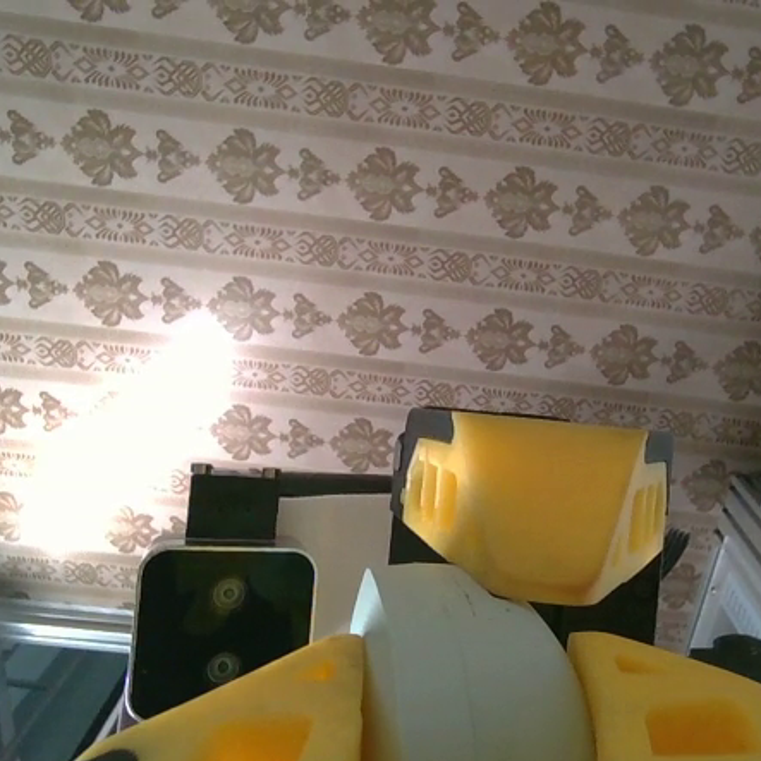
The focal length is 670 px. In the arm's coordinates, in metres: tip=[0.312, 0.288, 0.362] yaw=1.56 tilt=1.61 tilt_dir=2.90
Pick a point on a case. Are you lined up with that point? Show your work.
Case: at (461, 670)
Going straight down, the gripper lands: right of the image
Offset right in the image ≈ 0.010 m (measured parallel to the ground, though from here the point appears left of the landing spot)
Offset up in the image ≈ -0.017 m
Image right, in the arm's axes = (cos(yaw), sin(yaw)) = (cos(1.56), sin(1.56)) = (0.011, 1.000)
Image up, in the arm's axes = (-sin(yaw), cos(yaw)) = (-1.000, 0.011)
Move = offset right * image right + offset up * image up = 0.010 * (0.011, 1.000) + (-0.017) * (-1.000, 0.011) = (0.017, 0.010) m
Target = tip + move = (0.312, 0.288) + (0.017, 0.010) = (0.329, 0.298) m
Distance to move = sqrt(0.017^2 + 0.010^2) = 0.01972 m
Lined up (within 0.02 m)? 0.01972 < 0.02, so yes
